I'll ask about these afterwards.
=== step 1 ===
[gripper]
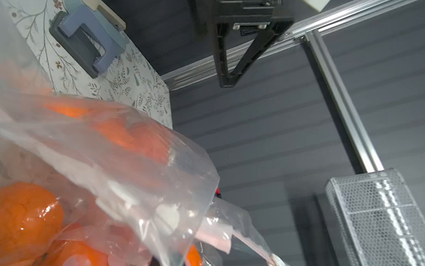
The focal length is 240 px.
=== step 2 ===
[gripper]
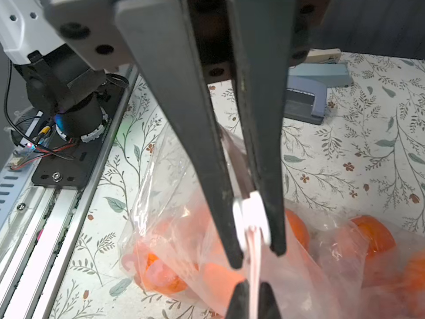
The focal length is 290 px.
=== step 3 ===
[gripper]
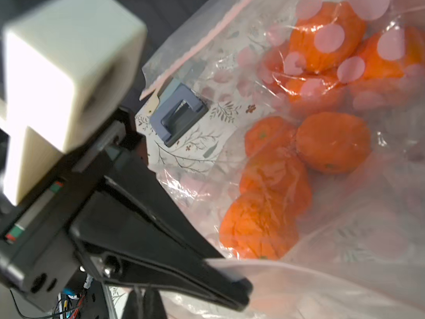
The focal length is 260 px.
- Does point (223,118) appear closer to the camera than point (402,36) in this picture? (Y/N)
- N
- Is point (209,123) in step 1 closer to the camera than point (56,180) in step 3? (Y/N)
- N
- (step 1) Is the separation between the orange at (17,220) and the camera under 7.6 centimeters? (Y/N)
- N
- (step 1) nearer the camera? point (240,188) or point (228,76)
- point (228,76)
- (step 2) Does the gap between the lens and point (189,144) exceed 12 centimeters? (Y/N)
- N
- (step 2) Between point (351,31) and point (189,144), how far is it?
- roughly 66.5 centimeters
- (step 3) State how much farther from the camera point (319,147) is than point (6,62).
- roughly 26.3 centimeters
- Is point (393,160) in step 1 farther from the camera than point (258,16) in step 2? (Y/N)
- Y
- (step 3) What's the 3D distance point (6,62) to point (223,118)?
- roughly 43.8 centimeters
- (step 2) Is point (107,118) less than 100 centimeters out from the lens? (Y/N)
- Y
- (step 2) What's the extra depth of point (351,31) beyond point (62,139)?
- roughly 14.4 centimeters
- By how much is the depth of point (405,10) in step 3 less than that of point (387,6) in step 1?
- 43.6 centimeters
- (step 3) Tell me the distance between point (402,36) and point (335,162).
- roughly 12.2 centimeters
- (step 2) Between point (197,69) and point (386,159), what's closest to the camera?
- point (197,69)
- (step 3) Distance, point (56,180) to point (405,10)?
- roughly 35.3 centimeters
